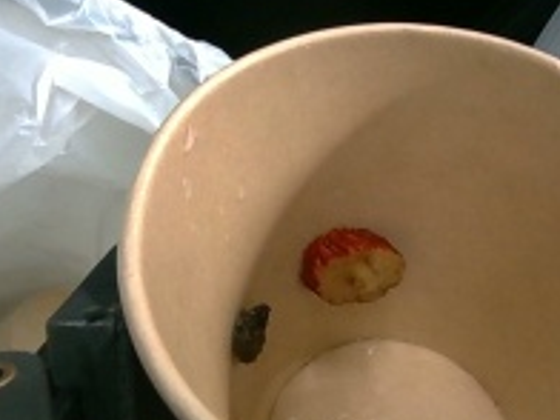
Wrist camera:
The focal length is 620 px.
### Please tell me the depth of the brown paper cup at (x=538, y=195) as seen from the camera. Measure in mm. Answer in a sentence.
In this image, the depth of the brown paper cup at (x=538, y=195) is roughly 101 mm.

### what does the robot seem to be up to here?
it seems to be handling food bits in a container, maybe dropping them in or picking them out.

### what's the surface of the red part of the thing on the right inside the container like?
ridged and wrinkly

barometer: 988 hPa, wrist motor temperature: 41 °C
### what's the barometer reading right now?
988 hPa

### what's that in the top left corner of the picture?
it looks like a crinkled, see-through white plastic bag.

